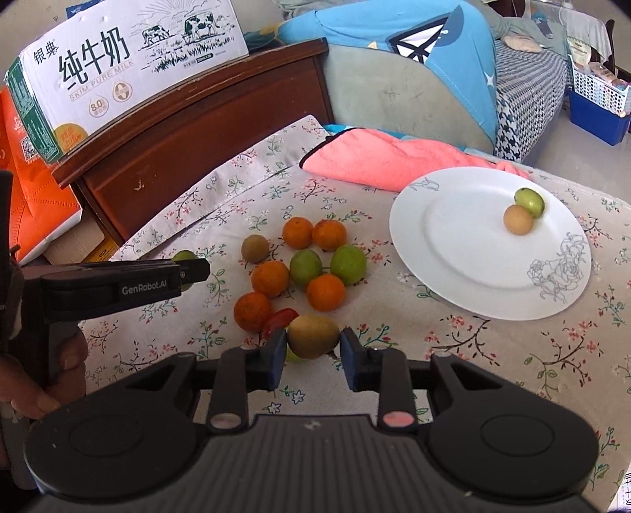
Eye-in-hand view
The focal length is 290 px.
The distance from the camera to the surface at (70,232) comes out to 39 cm.
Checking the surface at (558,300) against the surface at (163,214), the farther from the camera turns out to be the surface at (163,214).
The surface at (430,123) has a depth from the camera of 40 cm.
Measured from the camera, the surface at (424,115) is 40 cm away.
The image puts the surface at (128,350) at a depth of 25 cm.
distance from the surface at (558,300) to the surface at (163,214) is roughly 45 cm
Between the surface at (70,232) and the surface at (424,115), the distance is 63 cm.
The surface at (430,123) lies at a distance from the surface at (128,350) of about 52 cm.
